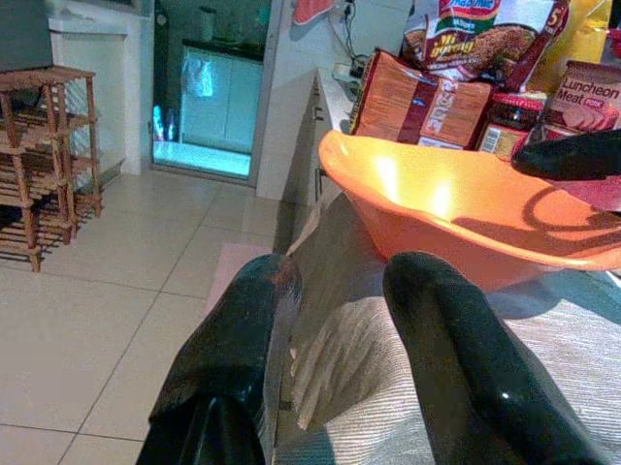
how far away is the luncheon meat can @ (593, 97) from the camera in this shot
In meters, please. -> 0.468 meters
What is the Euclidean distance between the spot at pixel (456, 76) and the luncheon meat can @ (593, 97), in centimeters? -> 15.8 centimeters
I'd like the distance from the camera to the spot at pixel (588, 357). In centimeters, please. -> 20.7 centimeters
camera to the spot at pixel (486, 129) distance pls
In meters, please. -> 0.513 meters
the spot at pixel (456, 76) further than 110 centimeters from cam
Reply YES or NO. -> NO
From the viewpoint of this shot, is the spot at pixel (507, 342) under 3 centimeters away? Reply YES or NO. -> NO
